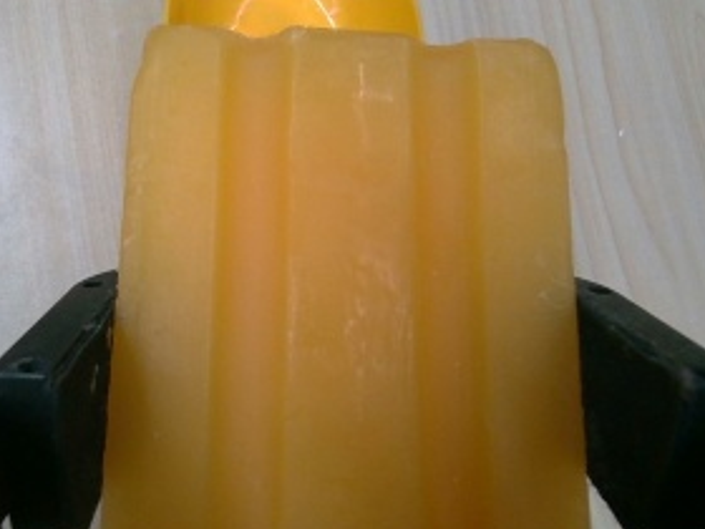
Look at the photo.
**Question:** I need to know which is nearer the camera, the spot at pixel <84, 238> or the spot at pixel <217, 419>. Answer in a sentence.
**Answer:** The spot at pixel <84, 238> and the spot at pixel <217, 419> differ in depth, and the closer of them is the spot at pixel <217, 419>.

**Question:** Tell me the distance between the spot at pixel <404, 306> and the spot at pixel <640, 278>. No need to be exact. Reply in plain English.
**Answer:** Straight-line distance, the spot at pixel <404, 306> to the spot at pixel <640, 278>: 20 cm.

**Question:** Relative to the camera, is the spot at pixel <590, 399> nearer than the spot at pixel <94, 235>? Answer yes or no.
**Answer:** yes

